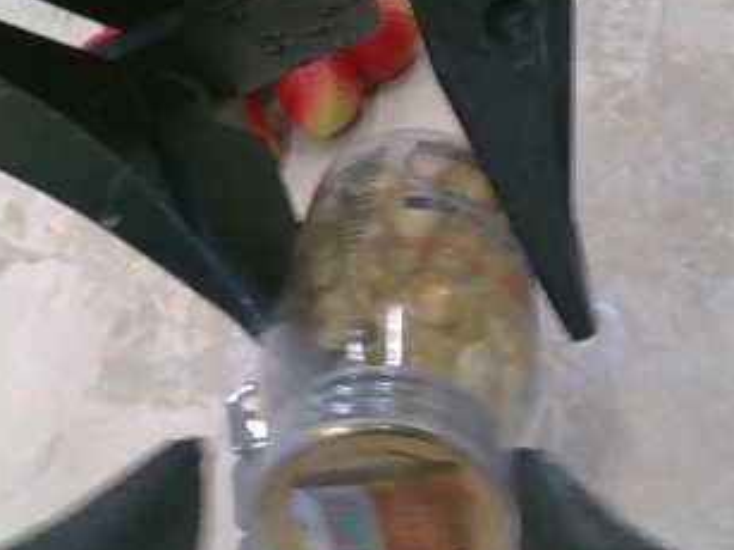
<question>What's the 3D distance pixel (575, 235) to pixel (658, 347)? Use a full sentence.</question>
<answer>In the real scene, pixel (575, 235) and pixel (658, 347) are separated by 14.7 centimetres, point to point.</answer>
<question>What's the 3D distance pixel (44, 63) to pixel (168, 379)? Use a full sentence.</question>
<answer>In the real scene, pixel (44, 63) and pixel (168, 379) are separated by 25.0 centimetres, point to point.</answer>
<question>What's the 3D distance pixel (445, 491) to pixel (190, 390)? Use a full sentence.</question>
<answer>In the real scene, pixel (445, 491) and pixel (190, 390) are separated by 26.4 centimetres, point to point.</answer>
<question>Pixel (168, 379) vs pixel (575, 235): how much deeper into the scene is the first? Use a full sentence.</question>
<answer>Behind pixel (575, 235), at a greater camera distance, sits pixel (168, 379), by 20.4 centimetres.</answer>
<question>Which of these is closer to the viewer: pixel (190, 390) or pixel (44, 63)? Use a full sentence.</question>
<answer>In the comparison between pixel (190, 390) and pixel (44, 63), the closer to the camera is pixel (44, 63).</answer>
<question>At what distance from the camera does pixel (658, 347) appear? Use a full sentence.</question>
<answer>Relative to the camera, pixel (658, 347) sits at a depth of 31.6 centimetres.</answer>
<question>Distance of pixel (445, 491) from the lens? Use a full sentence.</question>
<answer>The camera sees pixel (445, 491) at a depth of 13.1 centimetres.</answer>
